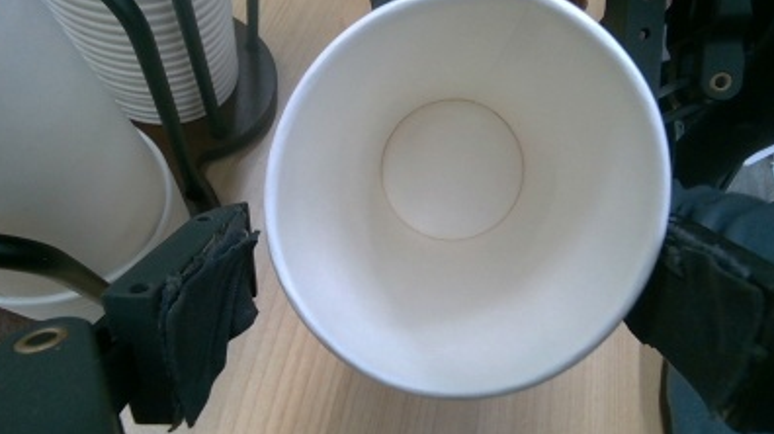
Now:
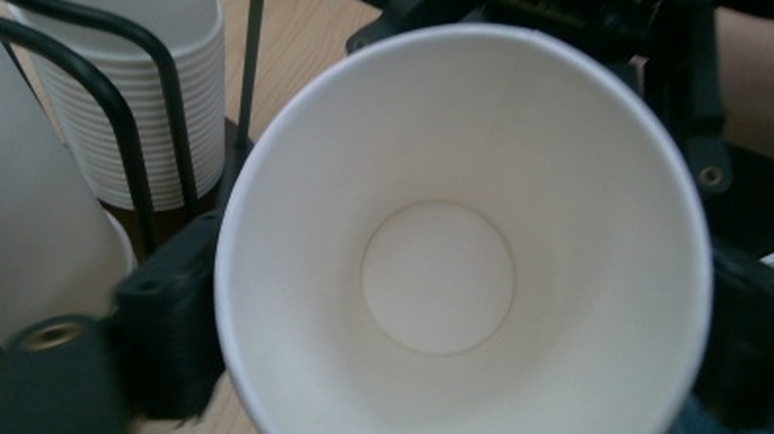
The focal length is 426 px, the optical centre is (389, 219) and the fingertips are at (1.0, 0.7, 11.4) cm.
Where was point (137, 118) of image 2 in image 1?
[152, 27]
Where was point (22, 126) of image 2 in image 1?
[38, 50]
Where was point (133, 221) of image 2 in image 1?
[162, 134]
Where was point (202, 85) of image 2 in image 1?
out of view
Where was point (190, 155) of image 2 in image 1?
[207, 62]
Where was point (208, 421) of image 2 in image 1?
[259, 318]
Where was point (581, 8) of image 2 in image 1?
out of view
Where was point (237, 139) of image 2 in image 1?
[247, 41]
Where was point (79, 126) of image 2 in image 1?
[86, 37]
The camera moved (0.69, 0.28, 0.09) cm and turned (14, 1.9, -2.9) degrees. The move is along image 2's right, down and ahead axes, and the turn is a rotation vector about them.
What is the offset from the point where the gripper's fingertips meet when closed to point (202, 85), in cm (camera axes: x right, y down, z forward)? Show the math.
In image 1: out of view, so can't triangulate
Estimated depth: about 18.5 cm
Right of the camera = (x - centre x) * depth / focal length = (202 - 389) * 18.5 / 426 = -8.1 cm
Down from the camera = (y - centre y) * depth / focal length = (85 - 219) * 18.5 / 426 = -5.8 cm
Offset = (right, down, depth) - fingertips = (-8.1, -5.8, 18.5) - (1.0, 0.7, 11.4) = (-9.1, -6.5, 7.1) cm
Between the fingers? no
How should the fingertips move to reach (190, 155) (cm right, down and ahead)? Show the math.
In image 1: (207, 62)
Lens distortion: small
With the camera's turn undone = (207, 62) rotated by (-14, -1.9, 2.9) degrees = (207, 162)
Shift in x = 207 - 190 = 17 px
Pixels from centre = 207 - 389 = -182 px
Depth = (focal length * move right - pixels from centre * move ahead) / shift = (426 * 0.69 - (-182) * 0.09) / 17 = (293.94 - (-16.38)) / 17 = 310.32 / 17 = 18.3 cm
Right of the camera = (x - centre x) * depth / focal length = (190 - 389) * 18.3 / 426 = -8.5 cm
Down from the camera = (y - centre y) * depth / focal length = (155 - 219) * 18.3 / 426 = -2.7 cm
Offset = (right, down, depth) - fingertips = (-8.5, -2.7, 18.3) - (1.0, 0.7, 11.4) = (-9.5, -3.4, 6.9) cm
Between the fingers? no
